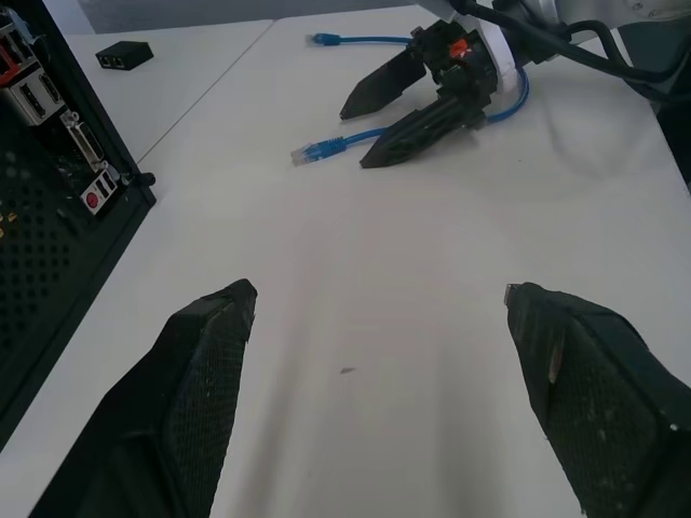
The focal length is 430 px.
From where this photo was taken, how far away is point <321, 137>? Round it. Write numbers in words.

Thirty-three centimetres.

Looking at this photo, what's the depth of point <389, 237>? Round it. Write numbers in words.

Twenty-four centimetres.

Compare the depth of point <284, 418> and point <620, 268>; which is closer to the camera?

Point <284, 418>.

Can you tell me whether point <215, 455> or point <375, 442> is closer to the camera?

Point <215, 455>.

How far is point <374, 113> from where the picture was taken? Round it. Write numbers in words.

Thirty-five centimetres.

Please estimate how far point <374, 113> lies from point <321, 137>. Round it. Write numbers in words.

Five centimetres.

